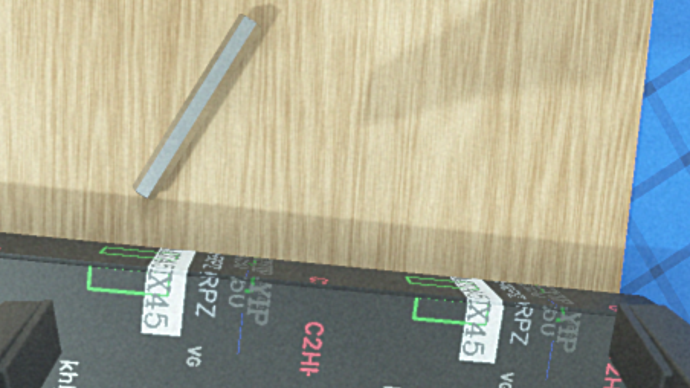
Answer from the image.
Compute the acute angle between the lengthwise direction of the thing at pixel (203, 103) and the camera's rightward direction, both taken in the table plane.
57 deg
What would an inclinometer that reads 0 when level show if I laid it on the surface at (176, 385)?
0 deg
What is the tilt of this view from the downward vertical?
11 deg
